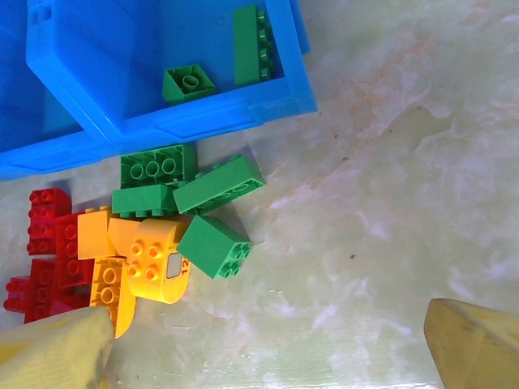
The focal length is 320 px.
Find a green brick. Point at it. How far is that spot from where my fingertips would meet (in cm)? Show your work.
Where the fingertips would meet: at (267, 318), depth ≈ 9.3 cm
Green brick: at (154, 200), depth ≈ 24.7 cm
Ahead = object depth − fingertip depth = 24.7 − 9.3 = 15.4 cm
Right of the fingertips ≈ -8.6 cm
Down from the fingertips ≈ -3.2 cm
Straight-line distance = √(ahead² + right² + down²) = √(15.4² + (-8.6)² + (-3.2)²) = 17.9 cm
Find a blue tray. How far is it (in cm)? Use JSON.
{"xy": [101, 54], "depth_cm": 21.7}
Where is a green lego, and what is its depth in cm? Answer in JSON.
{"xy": [209, 243], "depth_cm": 22.7}
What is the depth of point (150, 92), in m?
0.264
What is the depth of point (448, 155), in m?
0.215
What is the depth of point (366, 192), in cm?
22.9
